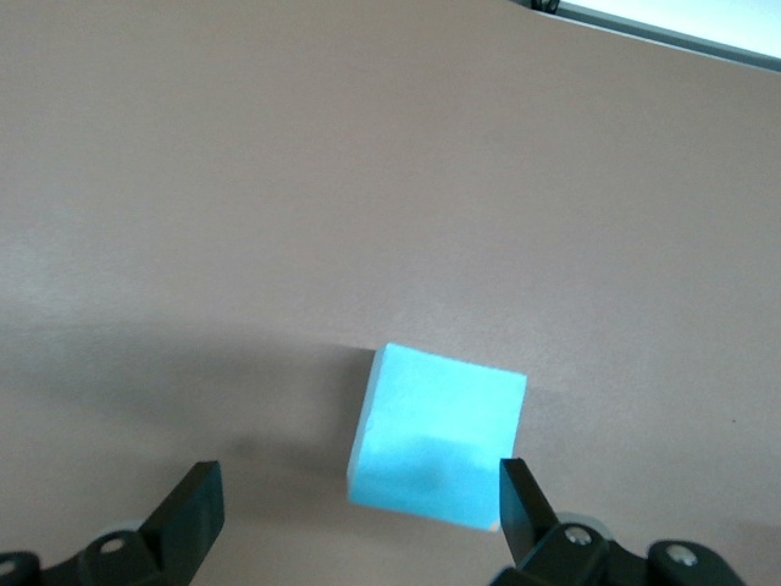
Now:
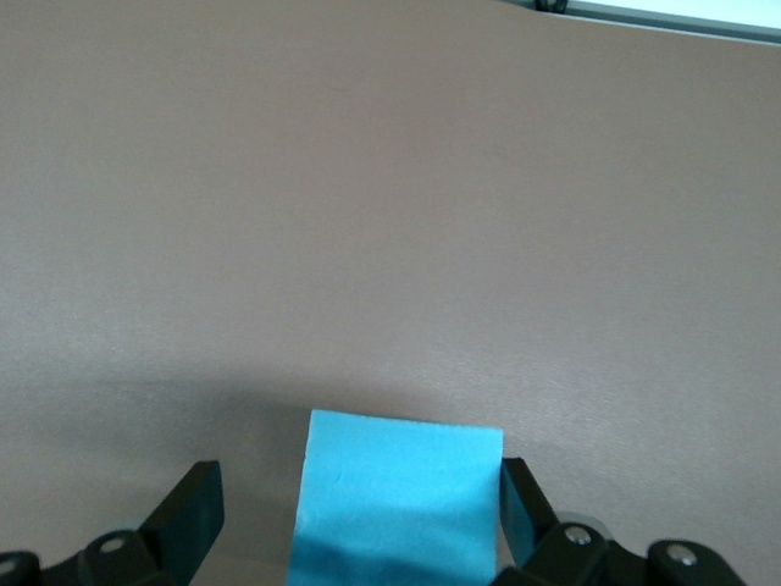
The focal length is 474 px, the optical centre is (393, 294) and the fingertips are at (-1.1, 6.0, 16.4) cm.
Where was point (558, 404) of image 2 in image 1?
[536, 348]
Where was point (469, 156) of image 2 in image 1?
[470, 140]
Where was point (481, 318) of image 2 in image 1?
[477, 277]
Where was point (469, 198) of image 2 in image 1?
[469, 176]
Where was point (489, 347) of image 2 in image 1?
[483, 301]
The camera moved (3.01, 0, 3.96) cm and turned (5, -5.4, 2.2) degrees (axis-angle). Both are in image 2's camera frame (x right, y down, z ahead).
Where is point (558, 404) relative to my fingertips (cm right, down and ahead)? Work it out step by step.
Same point in image 1: (536, 348)
Lens distortion: small
With the camera's turn undone = (536, 348) rotated by (-5, 5.4, -2.2) degrees = (592, 386)
Parallax in x = 592 − 558 = 34 px
Pixels from centre = 592 − 393 = 199 px
Depth = (focal length × move right − pixels from centre × move ahead) ÷ parallax = (474 × 3.01 − 199 × 3.96) ÷ 34 = (1426.74 − 788.04) ÷ 34 = 638.7 ÷ 34 = 18.8 cm
Right of the camera = (x − centre x) × depth ÷ focal length = (558 − 393) × 18.8 ÷ 474 = 6.5 cm
Down from the camera = (y − centre y) × depth ÷ focal length = (404 − 294) × 18.8 ÷ 474 = 4.4 cm
Offset = (right, down, depth) − fingertips = (6.5, 4.4, 18.8) − (-1.1, 6.0, 16.4) = (7.6, -1.6, 2.4) cm
Would closing now pinch that exact spot? no
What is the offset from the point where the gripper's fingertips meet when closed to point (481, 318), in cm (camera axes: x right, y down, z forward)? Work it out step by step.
Same point in image 1: (477, 277)
Lens distortion: small
With the camera's turn undone = (477, 277) rotated by (-5, 5.4, -2.2) degrees = (524, 314)
Parallax in x = 524 − 481 = 43 px
Pixels from centre = 524 − 393 = 131 px
Depth = (focal length × move right − pixels from centre × move ahead) ÷ parallax = (474 × 3.01 − 131 × 3.96) ÷ 43 = (1426.74 − 518.76) ÷ 43 = 907.98 ÷ 43 = 21.1 cm
Right of the camera = (x − centre x) × depth ÷ focal length = (481 − 393) × 21.1 ÷ 474 = 3.9 cm
Down from the camera = (y − centre y) × depth ÷ focal length = (318 − 294) × 21.1 ÷ 474 = 1.1 cm
Offset = (right, down, depth) − fingertips = (3.9, 1.1, 21.1) − (-1.1, 6.0, 16.4) = (5.0, -4.9, 4.7) cm
Would closing now pinch that exact spot? no
